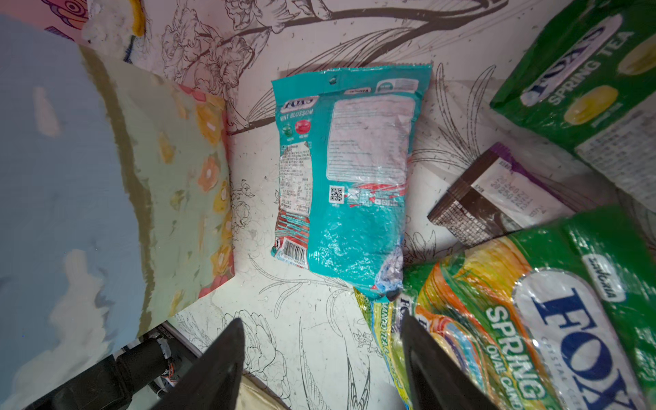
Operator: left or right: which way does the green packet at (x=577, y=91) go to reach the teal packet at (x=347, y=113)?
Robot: Left.
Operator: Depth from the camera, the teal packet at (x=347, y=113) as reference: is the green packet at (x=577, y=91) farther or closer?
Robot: Closer.
